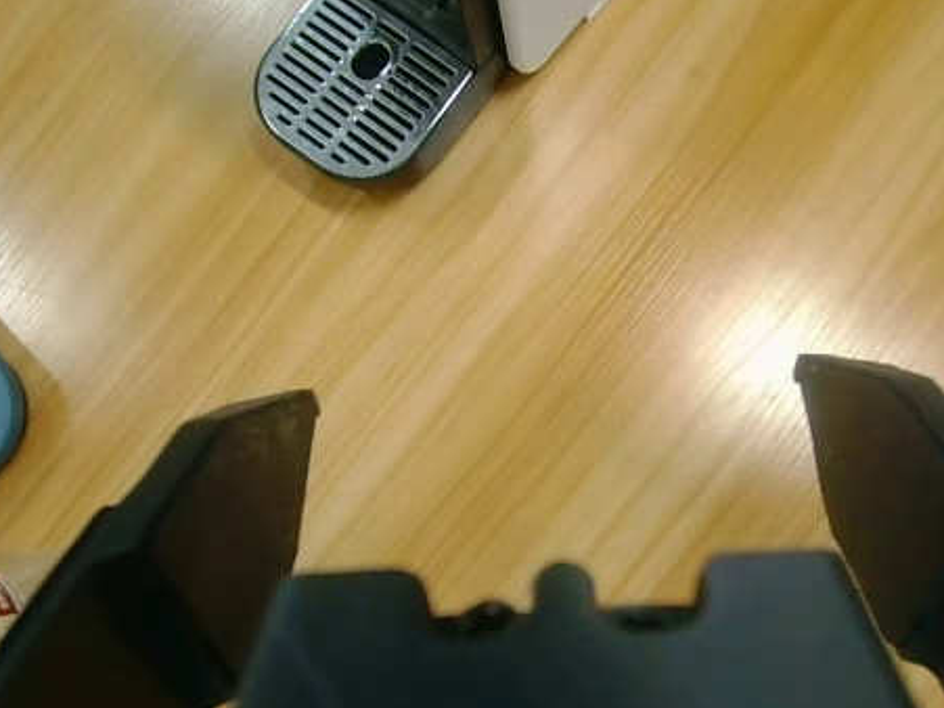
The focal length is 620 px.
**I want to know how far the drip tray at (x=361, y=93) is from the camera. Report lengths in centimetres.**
about 27.5 centimetres

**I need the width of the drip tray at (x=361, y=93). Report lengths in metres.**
about 0.090 metres

